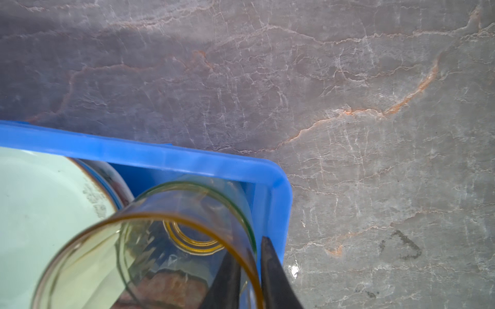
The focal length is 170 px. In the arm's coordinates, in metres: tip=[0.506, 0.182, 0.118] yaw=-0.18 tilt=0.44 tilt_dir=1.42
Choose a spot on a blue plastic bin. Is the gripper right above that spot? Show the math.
Blue plastic bin: at (148, 164)
Where the gripper would land: (248, 247)
Error right in the picture ≈ -0.055 m
Error up in the picture ≈ 0.042 m
Picture right, in the arm's axes = (cos(yaw), sin(yaw)) = (cos(-0.18), sin(-0.18)) = (0.984, -0.179)
Picture up, in the arm's axes = (-sin(yaw), cos(yaw)) = (0.179, 0.984)
Move = error right · picture right + error up · picture up = -0.055 · (0.984, -0.179) + 0.042 · (0.179, 0.984) = (-0.047, 0.051) m
Target = tip + move = (0.506, 0.182) + (-0.047, 0.051) = (0.459, 0.233) m
Distance to move = √((-0.047)² + 0.051²) = 0.069 m
Lined up (within 0.02 m)? 0.069 ≥ 0.02, so no
